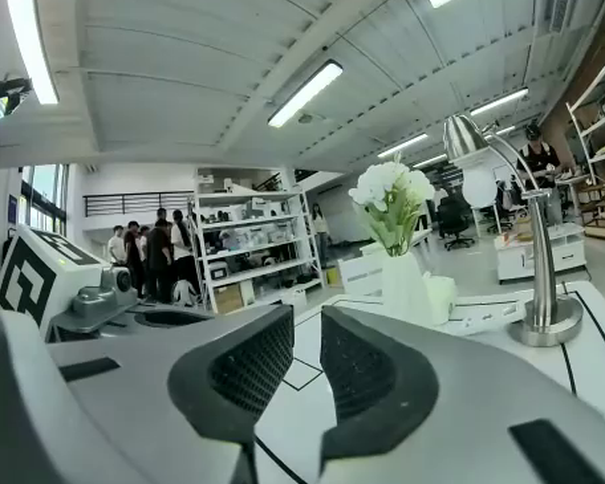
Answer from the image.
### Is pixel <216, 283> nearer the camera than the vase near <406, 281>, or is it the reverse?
The vase near <406, 281>

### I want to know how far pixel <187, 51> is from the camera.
About 1.15 metres

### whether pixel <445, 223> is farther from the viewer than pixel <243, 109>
Yes

